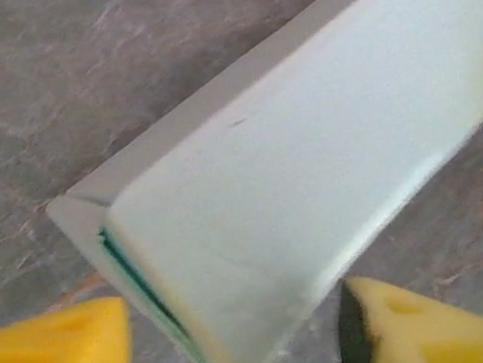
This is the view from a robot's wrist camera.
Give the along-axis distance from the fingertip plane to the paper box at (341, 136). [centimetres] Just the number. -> 2.9
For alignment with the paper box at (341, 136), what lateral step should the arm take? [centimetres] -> 2.2 to the right
